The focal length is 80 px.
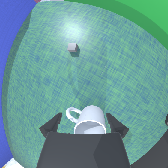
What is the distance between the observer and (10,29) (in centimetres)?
22.5

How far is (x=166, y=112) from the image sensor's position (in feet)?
0.619

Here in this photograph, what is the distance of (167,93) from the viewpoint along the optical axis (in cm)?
18.3

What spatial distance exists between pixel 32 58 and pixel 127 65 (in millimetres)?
315

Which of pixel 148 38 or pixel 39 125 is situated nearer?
pixel 148 38

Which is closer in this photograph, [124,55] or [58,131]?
[124,55]

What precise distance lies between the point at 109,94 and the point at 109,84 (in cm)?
3.1

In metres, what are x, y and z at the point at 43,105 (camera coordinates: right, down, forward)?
(-0.145, 0.076, 0.257)

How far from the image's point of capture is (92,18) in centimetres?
20.1

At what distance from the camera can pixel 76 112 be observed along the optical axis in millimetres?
240

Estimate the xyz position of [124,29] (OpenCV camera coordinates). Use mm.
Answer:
(123, -167, 191)

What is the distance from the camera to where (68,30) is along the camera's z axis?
216 mm

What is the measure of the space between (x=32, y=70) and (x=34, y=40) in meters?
0.115

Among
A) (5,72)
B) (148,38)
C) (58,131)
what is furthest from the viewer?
(5,72)

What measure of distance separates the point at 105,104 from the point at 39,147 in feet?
1.417

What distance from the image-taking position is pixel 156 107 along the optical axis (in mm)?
197

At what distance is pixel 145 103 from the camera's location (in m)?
0.203
